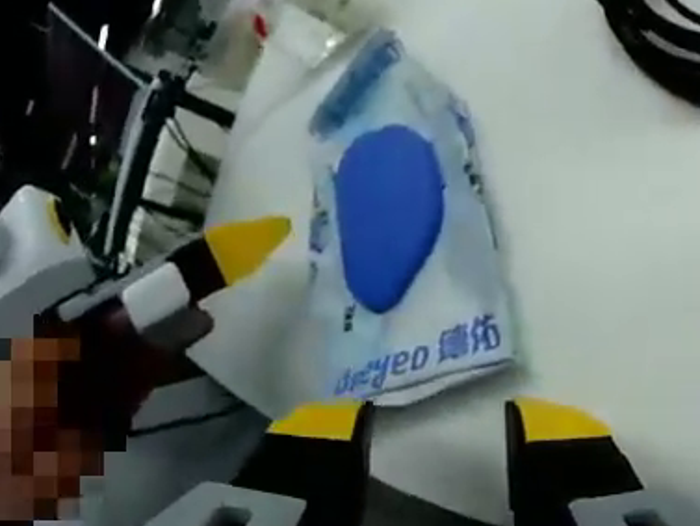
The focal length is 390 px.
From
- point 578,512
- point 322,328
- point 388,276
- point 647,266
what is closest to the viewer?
point 578,512

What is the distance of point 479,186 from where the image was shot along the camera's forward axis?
0.518ft

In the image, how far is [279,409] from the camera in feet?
0.91

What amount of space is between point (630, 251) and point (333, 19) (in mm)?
296

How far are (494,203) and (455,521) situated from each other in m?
0.14

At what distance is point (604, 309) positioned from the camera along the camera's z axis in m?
0.12

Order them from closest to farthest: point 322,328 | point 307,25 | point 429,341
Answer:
point 429,341, point 322,328, point 307,25

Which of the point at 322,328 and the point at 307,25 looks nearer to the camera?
the point at 322,328

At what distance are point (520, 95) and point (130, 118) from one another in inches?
25.34

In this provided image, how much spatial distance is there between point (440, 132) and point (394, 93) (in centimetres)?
5.7

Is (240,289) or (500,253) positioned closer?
(500,253)

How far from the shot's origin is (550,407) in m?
0.09

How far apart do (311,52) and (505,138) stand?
26.3 cm

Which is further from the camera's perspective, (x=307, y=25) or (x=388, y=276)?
(x=307, y=25)

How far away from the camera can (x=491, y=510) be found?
130mm

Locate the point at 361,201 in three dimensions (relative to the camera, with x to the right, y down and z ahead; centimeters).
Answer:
(0.6, -3.5, 22.4)

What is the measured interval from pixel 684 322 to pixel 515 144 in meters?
0.11

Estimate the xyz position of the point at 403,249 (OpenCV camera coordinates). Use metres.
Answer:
(0.026, -0.006, 0.187)

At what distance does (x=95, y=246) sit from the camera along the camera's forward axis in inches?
25.91

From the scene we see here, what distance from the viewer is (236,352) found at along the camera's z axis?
0.36 meters

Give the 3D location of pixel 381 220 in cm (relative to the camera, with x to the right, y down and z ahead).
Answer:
(1.6, -2.2, 20.5)

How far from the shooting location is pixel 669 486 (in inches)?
3.15

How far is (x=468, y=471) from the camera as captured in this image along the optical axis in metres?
0.14
